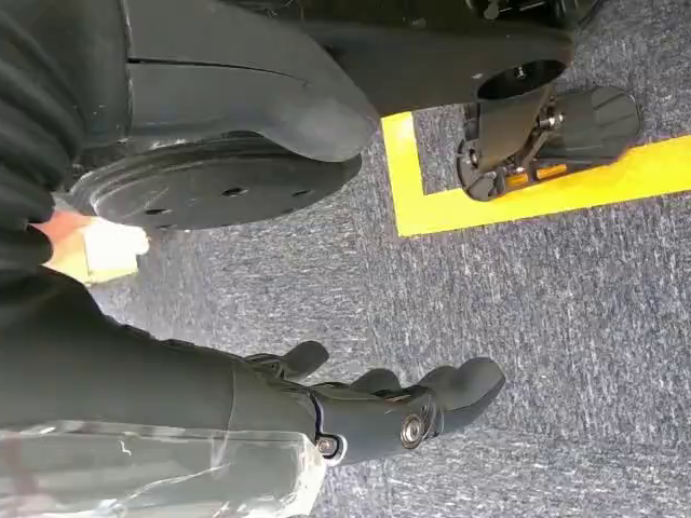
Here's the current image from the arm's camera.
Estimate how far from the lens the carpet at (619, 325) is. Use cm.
55.2 cm
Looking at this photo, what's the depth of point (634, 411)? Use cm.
54.9 cm
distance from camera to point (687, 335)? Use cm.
50.6 cm
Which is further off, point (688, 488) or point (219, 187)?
point (688, 488)
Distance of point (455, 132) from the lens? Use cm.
68.2 cm
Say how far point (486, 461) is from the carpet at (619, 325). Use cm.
28.7 cm
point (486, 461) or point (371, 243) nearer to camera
point (486, 461)
